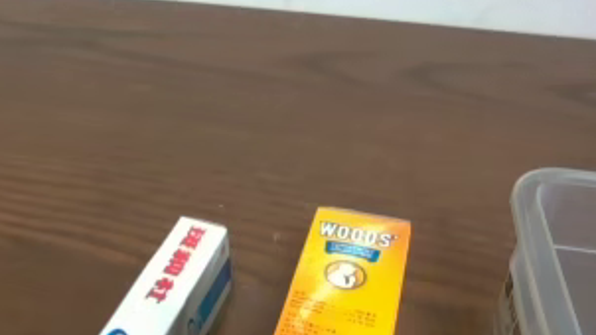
The estimated depth of the point at 364,267 from the camera is 26.2cm.
The range from the camera to the point at 139,194 is 37.4cm.
For the point at 403,150 versus the point at 111,14, the deeper object is the point at 111,14.
The range from the camera to the point at 443,10 is 59.4cm.
